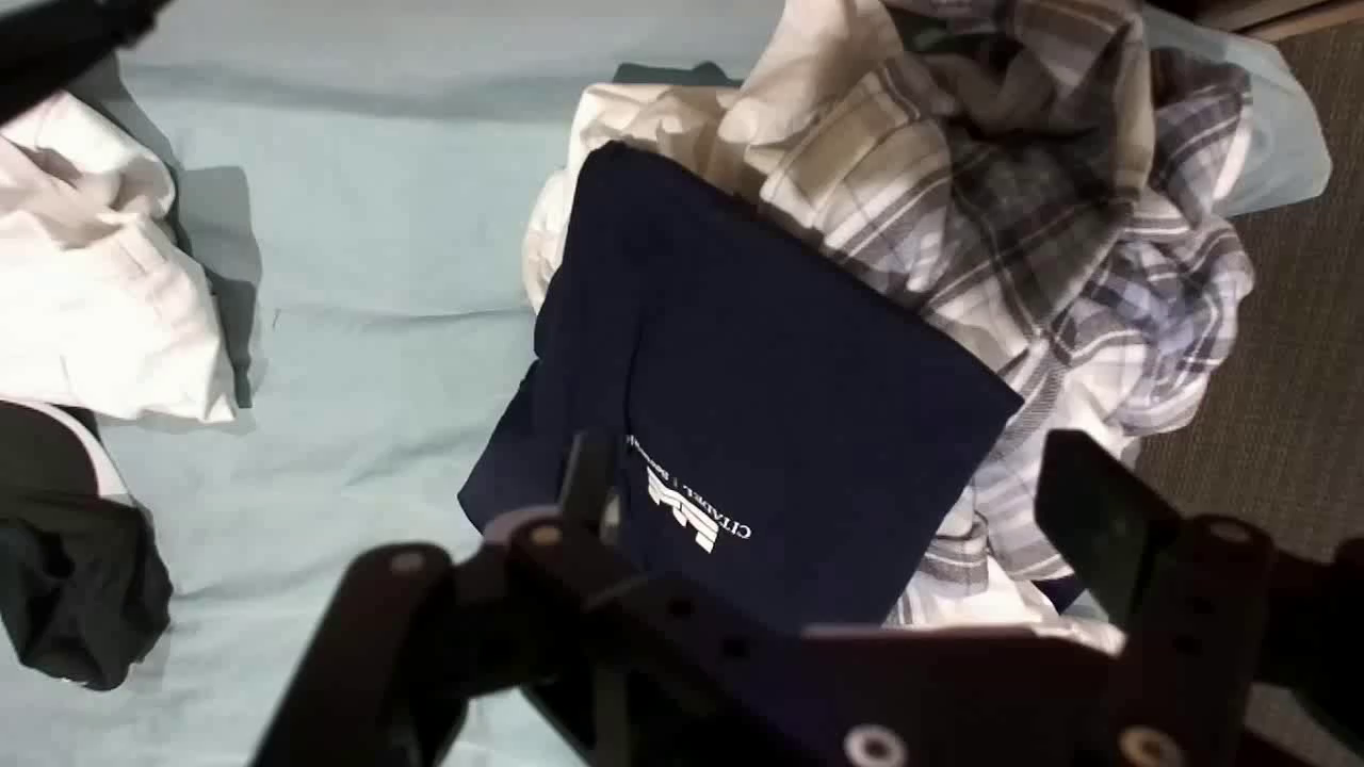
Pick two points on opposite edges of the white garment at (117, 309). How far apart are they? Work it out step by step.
Real size ≈ 18.5 cm
Endpoints: (117, 128), (117, 417)
Apparent size = 417 - 128 = 289 px
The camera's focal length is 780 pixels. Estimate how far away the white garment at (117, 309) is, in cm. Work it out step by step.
Depth = focal length * real size / apparent size = 780 * 18.5 / 289 = 49.9 cm
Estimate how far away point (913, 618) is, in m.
0.36
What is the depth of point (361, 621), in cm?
9.7
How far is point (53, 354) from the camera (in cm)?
49.0
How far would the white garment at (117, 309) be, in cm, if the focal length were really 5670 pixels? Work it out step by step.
Depth = focal length * real size / apparent size = 5670 * 18.5 / 289 = 363.0 cm
